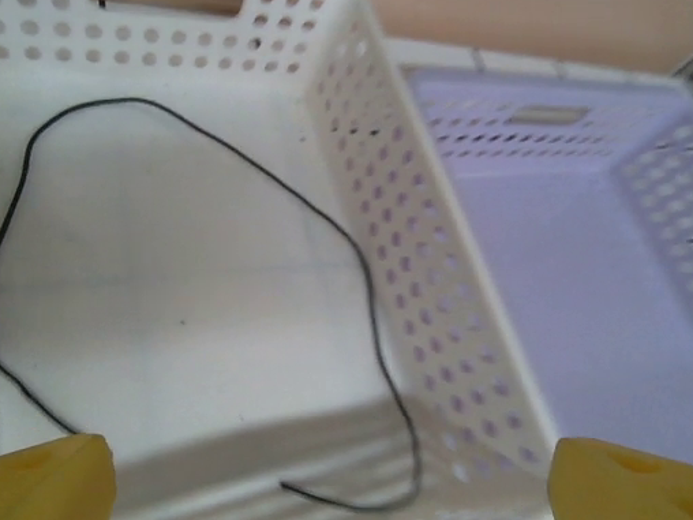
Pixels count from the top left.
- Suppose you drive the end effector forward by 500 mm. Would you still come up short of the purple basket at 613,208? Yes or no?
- No.
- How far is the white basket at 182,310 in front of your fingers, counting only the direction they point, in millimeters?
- 158 mm.
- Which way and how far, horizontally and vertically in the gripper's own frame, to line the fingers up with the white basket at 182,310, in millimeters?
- 72 mm to the left; 65 mm down.
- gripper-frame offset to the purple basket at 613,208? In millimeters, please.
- 228 mm to the right; 77 mm down; 338 mm forward.
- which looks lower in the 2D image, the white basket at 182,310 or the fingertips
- The fingertips.
